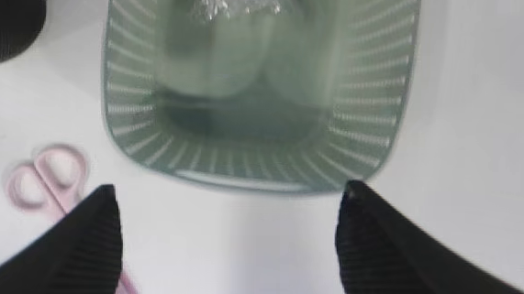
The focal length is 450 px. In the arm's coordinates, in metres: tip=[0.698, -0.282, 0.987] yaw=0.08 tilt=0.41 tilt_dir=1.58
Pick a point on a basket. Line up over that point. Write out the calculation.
Basket: at (259, 165)
Going straight down, the gripper lands at: (215, 134)
Offset right in the picture ≈ 0.025 m
Offset up in the picture ≈ -0.014 m
Picture right, in the arm's axes = (cos(yaw), sin(yaw)) = (cos(0.08), sin(0.08)) = (0.997, 0.080)
Picture up, in the arm's axes = (-sin(yaw), cos(yaw)) = (-0.080, 0.997)
Move = offset right × picture right + offset up × picture up = 0.025 × (0.997, 0.080) + (-0.014) × (-0.080, 0.997) = (0.026, -0.012) m
Goal = tip + move = (0.698, -0.282) + (0.026, -0.012) = (0.724, -0.294) m
Length of the move = √(0.026² + (-0.012)²) = 0.029 m
Lined up before the move (within 0.02 m)? 0.029 ≥ 0.02, so no
